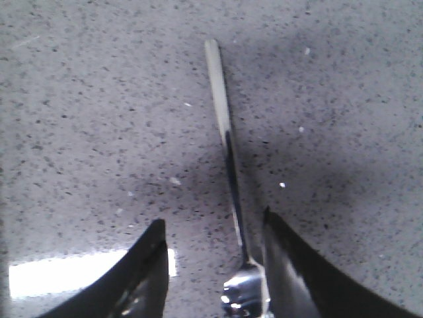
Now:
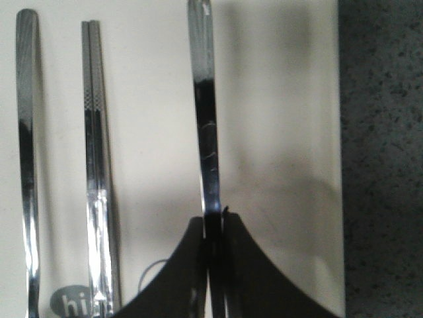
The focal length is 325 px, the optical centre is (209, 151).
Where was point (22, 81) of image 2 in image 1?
out of view
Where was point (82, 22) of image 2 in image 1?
out of view
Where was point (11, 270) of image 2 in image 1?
out of view
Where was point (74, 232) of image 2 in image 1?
out of view
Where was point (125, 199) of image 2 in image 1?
out of view
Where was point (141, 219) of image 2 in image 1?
out of view
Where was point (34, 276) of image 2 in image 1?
out of view
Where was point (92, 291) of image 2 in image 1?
out of view
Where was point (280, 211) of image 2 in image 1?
out of view
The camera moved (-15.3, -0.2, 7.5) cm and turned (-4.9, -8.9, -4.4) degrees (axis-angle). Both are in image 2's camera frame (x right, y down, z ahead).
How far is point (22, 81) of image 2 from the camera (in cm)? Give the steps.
In image 1: out of view, so can't triangulate
Depth ≈ 15.3 cm
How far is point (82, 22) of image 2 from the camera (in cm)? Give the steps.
In image 1: out of view, so can't triangulate
Depth ≈ 15.0 cm
